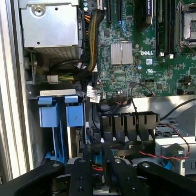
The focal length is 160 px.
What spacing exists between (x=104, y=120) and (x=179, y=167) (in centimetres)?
12.4

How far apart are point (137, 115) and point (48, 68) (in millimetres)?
171

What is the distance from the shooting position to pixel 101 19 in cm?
25.9

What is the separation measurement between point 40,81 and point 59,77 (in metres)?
0.052

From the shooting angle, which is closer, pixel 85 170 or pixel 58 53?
pixel 85 170

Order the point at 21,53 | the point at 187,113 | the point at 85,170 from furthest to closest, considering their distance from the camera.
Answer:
the point at 187,113 > the point at 21,53 > the point at 85,170

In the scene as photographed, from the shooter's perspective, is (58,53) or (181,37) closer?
(58,53)

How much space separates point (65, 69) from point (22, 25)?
0.141 meters

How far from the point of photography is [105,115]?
29.6cm

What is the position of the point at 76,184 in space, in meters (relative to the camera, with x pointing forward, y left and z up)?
(0.078, 0.011, -0.043)

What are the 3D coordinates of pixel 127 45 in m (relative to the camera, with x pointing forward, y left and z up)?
(0.328, -0.058, 0.106)

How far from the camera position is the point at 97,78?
0.959 feet

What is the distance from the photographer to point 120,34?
1.099 ft

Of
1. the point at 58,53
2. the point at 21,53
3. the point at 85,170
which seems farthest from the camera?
the point at 58,53

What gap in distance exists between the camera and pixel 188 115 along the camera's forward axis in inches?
11.90

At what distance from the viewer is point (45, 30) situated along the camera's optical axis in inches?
7.04

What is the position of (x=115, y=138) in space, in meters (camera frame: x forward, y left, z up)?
(0.275, -0.030, -0.068)

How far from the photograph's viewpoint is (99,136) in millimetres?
275

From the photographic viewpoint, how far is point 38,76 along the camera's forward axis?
20.8 cm

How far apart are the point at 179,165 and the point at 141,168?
0.160 meters

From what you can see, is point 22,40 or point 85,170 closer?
point 85,170

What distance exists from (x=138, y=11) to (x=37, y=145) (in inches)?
11.31

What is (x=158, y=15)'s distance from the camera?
33.2 cm
